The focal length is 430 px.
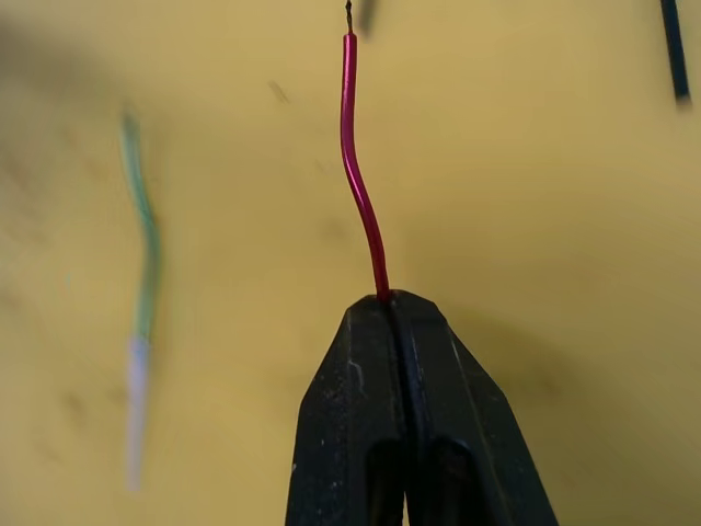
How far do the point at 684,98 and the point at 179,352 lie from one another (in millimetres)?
156

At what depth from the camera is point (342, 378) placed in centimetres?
6.8

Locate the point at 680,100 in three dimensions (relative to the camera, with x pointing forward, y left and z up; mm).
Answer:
(109, -86, 42)

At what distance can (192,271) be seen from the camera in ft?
0.436

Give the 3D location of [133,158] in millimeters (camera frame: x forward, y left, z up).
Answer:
(146, 75, 36)

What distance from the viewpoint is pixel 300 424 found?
0.208 feet

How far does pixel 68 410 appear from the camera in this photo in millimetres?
135

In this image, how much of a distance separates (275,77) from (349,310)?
9.1cm

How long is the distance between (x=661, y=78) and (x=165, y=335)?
157mm

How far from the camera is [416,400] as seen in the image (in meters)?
0.064

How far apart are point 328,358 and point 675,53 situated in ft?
0.393

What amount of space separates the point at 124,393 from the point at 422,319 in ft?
0.333

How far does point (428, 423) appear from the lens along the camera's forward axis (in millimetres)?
60

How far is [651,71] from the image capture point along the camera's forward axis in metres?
0.112

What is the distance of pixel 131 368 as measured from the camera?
132 mm

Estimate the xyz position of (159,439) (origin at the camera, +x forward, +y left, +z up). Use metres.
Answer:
(0.125, 0.056, -0.052)

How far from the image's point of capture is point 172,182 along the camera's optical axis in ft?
0.462
